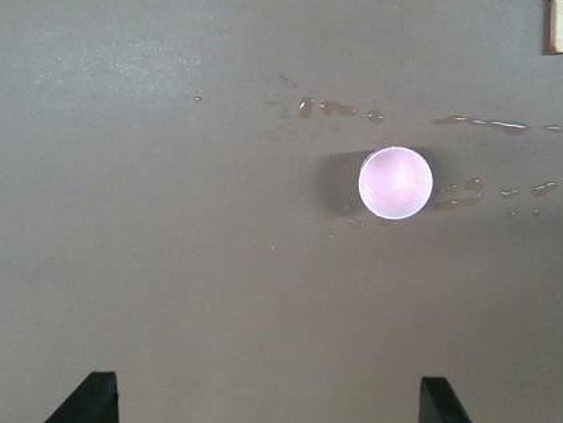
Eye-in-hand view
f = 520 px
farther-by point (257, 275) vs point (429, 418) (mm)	515
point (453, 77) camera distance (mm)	585
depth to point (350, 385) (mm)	680
